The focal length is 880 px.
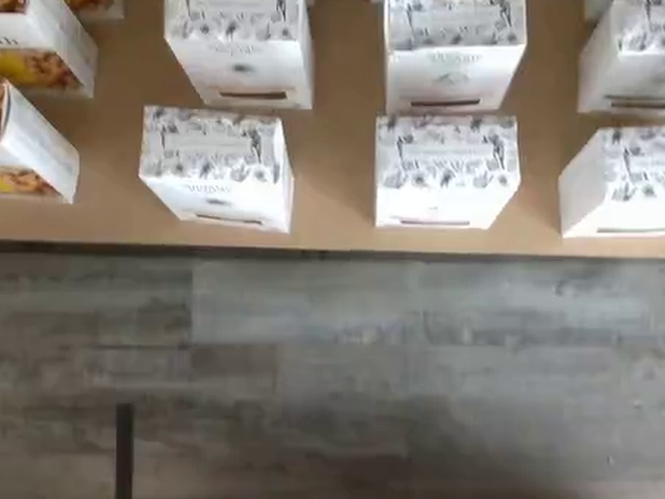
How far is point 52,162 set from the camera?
0.891 m

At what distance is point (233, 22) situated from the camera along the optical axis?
813 millimetres

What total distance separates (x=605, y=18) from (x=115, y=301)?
600 mm

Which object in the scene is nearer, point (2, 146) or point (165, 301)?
point (2, 146)

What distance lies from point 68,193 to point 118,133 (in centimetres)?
8.9

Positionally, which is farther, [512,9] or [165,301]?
[165,301]

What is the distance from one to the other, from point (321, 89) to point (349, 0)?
0.106 m

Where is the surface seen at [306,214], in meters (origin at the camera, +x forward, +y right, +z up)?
(0.958, -0.028, 0.038)

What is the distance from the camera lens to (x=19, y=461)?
99.1cm

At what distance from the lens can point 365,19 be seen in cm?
99.6

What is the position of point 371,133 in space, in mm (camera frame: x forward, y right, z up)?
(972, 42, 126)

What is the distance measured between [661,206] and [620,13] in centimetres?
17.3

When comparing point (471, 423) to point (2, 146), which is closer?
point (2, 146)

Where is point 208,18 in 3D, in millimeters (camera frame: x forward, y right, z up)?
(814, -113, 209)

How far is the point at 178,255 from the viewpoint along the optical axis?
3.374 feet

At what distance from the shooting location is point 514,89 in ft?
3.192

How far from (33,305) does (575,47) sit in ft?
2.209

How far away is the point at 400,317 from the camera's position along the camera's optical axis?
1003mm

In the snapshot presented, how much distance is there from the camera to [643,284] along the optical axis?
3.284 feet

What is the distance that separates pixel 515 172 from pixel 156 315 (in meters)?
0.460

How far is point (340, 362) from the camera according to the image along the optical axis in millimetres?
996
